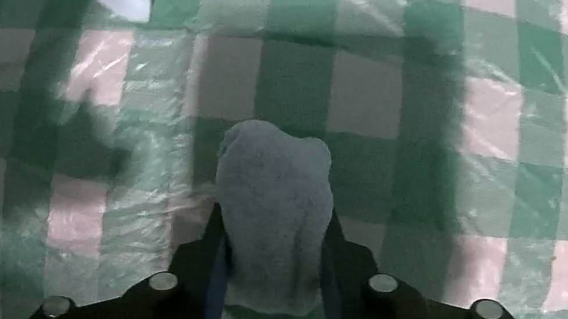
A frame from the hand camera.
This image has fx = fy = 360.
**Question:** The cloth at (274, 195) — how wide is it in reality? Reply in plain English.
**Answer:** Around 3.3 cm, I'd say.

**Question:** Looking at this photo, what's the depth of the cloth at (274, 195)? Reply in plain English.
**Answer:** Close to 10.5 cm.

